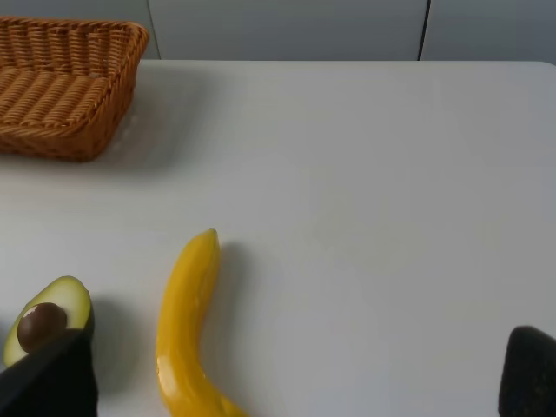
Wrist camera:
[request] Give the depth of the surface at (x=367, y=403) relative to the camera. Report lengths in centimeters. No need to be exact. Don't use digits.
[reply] thirty-seven centimetres
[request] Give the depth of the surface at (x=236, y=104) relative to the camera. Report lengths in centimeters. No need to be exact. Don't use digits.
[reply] sixty-two centimetres
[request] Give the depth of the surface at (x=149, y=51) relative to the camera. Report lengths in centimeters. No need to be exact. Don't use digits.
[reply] ninety centimetres
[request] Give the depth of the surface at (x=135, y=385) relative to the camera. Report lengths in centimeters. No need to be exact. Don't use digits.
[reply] thirty-nine centimetres
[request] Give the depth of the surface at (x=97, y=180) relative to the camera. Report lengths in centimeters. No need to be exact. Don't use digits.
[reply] fifty-three centimetres
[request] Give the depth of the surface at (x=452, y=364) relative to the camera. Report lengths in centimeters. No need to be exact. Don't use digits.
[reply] thirty-nine centimetres
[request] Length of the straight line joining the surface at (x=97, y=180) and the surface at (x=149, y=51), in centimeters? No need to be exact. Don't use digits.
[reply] forty-four centimetres
